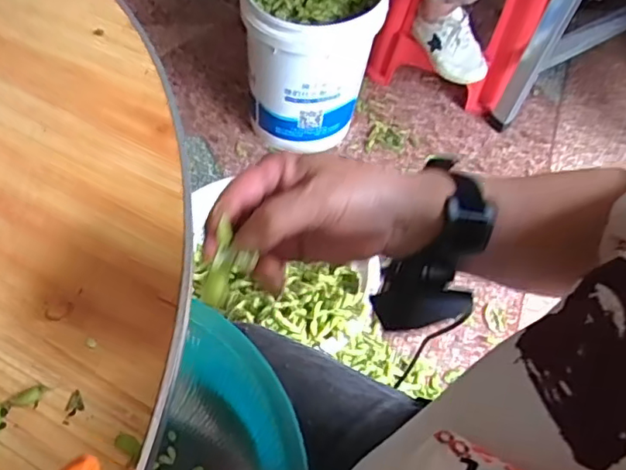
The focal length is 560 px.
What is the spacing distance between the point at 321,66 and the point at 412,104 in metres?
0.414

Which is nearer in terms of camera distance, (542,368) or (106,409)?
(542,368)

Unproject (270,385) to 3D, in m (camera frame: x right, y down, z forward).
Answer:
(-0.040, 0.140, 0.507)

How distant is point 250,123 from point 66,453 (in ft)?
4.258

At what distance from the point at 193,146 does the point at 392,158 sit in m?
0.511

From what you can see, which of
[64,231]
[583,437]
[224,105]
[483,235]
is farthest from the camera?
[224,105]

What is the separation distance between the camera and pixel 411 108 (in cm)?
161.3

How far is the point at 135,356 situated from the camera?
35.2 cm

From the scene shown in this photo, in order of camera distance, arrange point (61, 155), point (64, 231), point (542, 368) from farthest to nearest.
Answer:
point (61, 155), point (64, 231), point (542, 368)

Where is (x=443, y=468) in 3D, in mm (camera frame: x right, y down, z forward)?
(52, 95, 230)

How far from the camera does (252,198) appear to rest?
1.028 ft

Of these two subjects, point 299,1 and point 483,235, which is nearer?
point 483,235

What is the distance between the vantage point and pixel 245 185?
0.315m

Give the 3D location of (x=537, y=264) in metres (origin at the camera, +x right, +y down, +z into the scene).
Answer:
(0.137, 0.021, 0.382)

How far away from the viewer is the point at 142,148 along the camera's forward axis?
0.458 metres

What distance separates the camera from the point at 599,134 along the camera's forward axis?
1.645m

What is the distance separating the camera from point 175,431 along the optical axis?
0.600m

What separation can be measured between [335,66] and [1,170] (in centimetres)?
97.1

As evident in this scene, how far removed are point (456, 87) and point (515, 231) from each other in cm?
133.1

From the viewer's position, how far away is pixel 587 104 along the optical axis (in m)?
1.641

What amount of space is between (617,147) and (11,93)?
1.573 m

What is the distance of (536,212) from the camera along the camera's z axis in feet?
1.202
